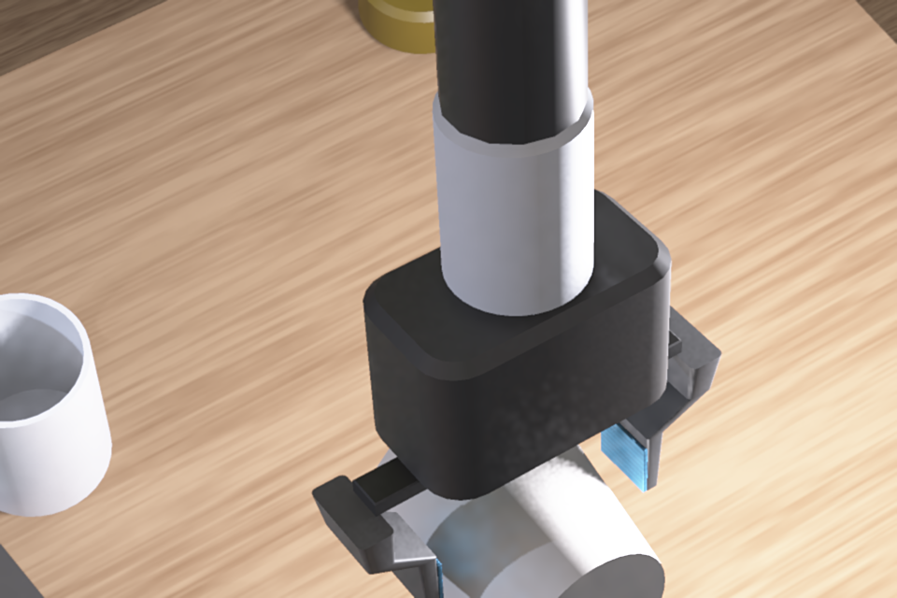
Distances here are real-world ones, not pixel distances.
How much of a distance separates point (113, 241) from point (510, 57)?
62.3 centimetres

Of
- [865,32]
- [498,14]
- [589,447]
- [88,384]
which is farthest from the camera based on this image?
[865,32]

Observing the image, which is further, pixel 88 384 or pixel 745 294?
pixel 745 294

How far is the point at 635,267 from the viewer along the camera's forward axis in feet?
2.145

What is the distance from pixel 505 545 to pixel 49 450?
0.382 m

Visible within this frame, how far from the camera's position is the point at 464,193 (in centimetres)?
61.2

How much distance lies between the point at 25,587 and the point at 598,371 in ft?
1.574

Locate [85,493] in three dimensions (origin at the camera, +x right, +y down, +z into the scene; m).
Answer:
(-0.176, 0.095, 1.083)

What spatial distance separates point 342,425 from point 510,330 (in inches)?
18.91

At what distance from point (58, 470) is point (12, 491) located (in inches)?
1.07

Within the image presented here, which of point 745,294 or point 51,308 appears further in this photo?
point 745,294

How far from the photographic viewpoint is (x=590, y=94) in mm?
613

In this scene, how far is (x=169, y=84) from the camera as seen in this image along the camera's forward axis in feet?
4.016

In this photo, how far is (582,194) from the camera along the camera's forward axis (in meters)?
0.619

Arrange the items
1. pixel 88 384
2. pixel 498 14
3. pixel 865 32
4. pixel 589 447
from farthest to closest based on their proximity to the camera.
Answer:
pixel 865 32, pixel 589 447, pixel 88 384, pixel 498 14

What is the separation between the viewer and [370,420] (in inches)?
43.74

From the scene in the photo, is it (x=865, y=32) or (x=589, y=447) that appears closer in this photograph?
(x=589, y=447)

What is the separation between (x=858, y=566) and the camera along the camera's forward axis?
3.517ft

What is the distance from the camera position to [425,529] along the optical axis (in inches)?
28.56

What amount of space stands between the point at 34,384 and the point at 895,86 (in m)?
0.496

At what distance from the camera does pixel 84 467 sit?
1.066 m

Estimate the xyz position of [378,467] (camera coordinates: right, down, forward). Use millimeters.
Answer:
(-21, 51, 681)

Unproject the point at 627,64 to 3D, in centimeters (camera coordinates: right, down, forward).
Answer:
(9.9, -13.0, 123.7)
